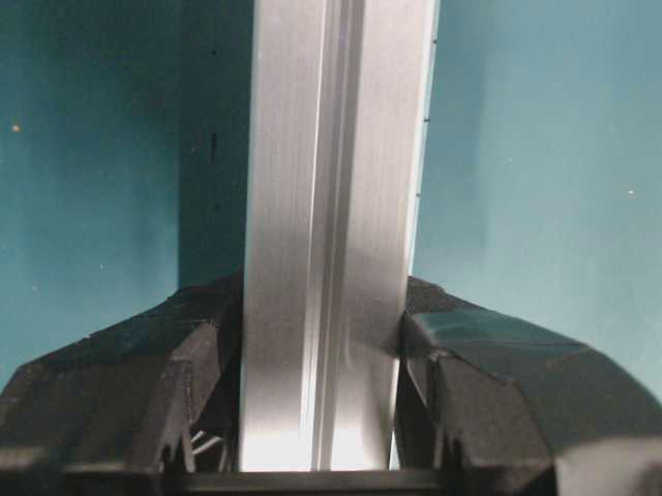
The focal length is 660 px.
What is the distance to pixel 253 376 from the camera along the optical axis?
119 millimetres

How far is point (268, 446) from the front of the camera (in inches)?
4.80

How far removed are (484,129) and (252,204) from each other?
2.78 inches

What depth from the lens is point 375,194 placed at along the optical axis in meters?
0.113

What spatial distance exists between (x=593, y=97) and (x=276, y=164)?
88mm

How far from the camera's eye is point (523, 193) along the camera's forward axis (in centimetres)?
16.1

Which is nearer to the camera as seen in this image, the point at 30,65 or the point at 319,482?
the point at 319,482

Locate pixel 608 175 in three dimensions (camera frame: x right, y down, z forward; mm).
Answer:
(71, -17, 161)

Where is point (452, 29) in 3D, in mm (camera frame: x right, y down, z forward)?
(31, -50, 152)

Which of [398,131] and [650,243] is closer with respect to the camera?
[398,131]

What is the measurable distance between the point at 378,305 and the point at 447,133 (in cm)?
5.9

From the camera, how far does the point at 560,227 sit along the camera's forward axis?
0.164 metres

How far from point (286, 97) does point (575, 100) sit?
8.2cm

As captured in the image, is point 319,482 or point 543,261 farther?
point 543,261

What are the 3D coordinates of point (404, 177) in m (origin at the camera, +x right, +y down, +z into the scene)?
(0.015, -0.011, 0.113)

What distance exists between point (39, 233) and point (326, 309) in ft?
0.264

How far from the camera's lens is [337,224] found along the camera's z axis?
11.4 centimetres

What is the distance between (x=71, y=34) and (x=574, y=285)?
0.445 ft

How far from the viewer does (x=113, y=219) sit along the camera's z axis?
0.158 meters

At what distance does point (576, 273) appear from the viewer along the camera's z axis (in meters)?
0.166

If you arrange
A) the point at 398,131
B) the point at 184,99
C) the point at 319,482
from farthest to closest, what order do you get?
the point at 184,99 → the point at 398,131 → the point at 319,482

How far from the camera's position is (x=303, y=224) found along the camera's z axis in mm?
115

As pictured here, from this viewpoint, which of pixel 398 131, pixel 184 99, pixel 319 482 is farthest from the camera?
pixel 184 99
